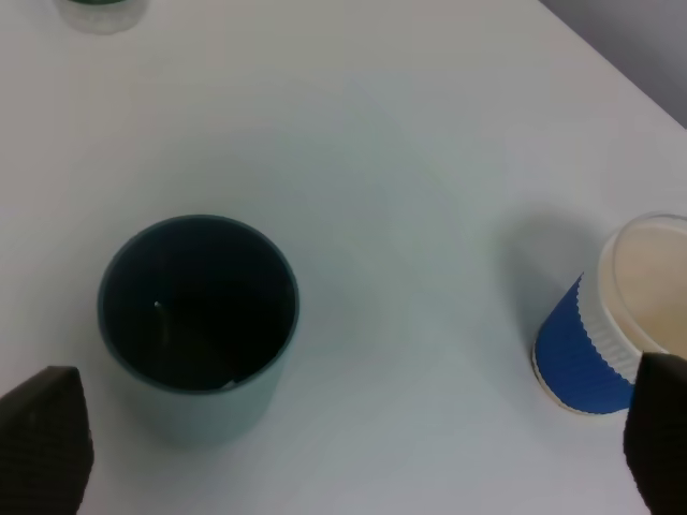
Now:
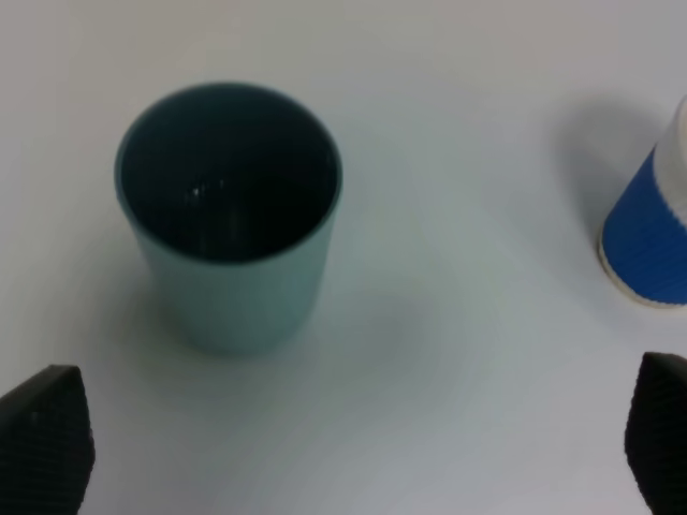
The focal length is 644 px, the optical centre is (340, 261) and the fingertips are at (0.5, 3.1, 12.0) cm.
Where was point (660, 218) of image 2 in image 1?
[581, 345]
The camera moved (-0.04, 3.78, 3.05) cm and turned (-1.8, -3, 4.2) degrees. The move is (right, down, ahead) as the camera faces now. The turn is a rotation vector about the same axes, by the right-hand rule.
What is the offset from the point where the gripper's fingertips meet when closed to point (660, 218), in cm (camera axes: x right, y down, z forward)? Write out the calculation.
Match in image 1: (581, 345)
Lens distortion: small
Corrected for the turn = (581, 345) rotated by (1.8, 3, -4.2) degrees = (624, 307)
Parallax in y = 307 - 218 = 89 px
Pixels from centre = 307 - 261 = 46 px
Depth = (focal length * move down - pixels from centre * move ahead) / parallax = (644 * 3.78 - 46 * 3.05) / 89 = (2434.32 - 140.3) / 89 = 2294.02 / 89 = 25.8 cm
Right of the camera ~ 12.6 cm
Down from the camera ~ -1.7 cm
Offset = (right, down, depth) - fingertips = (12.6, -1.7, 25.8) - (0.5, 3.1, 12.0) = (12.1, -4.8, 13.8) cm
Between the fingers? no
